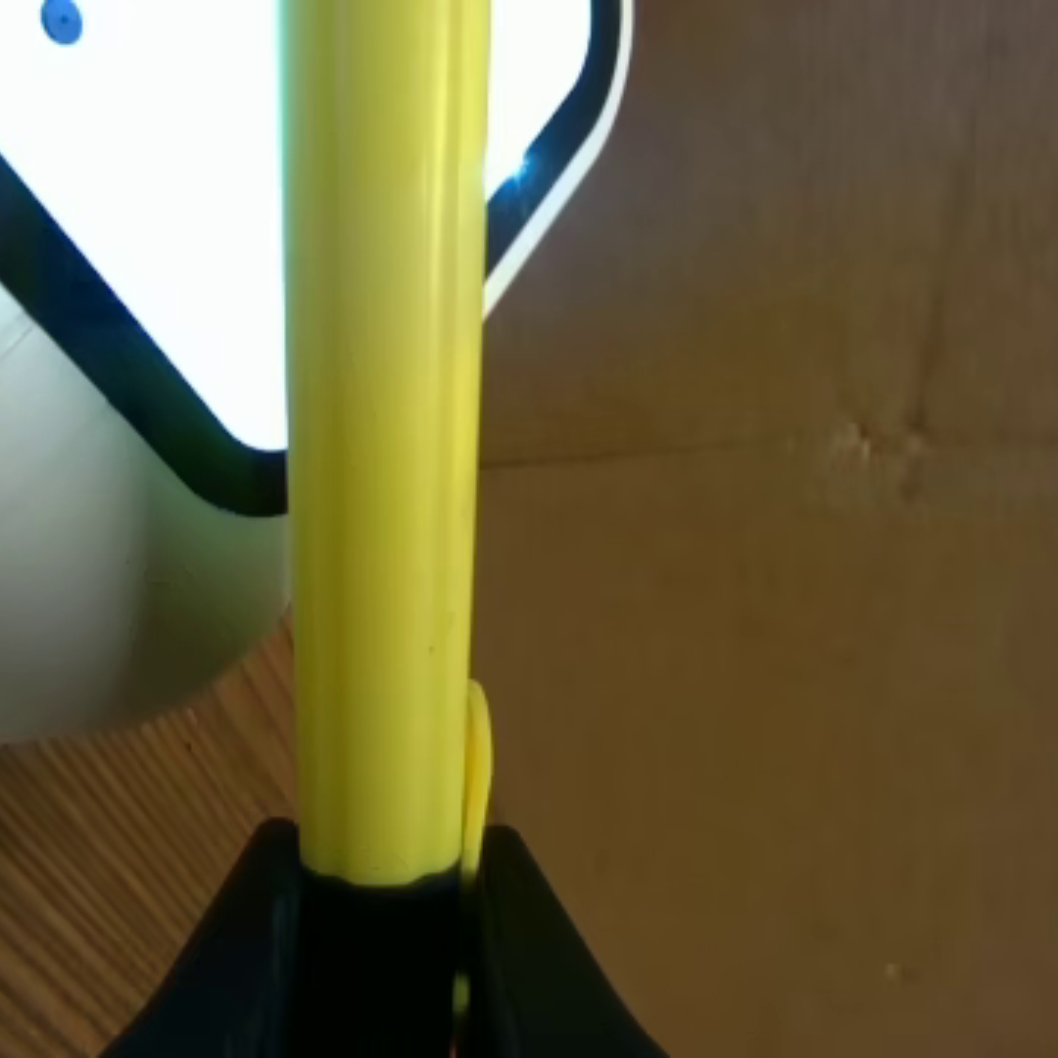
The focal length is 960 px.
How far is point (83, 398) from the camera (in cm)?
7.4
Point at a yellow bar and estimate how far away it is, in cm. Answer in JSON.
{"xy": [383, 57], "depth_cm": 5.5}
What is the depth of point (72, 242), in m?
0.071
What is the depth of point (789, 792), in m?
0.255
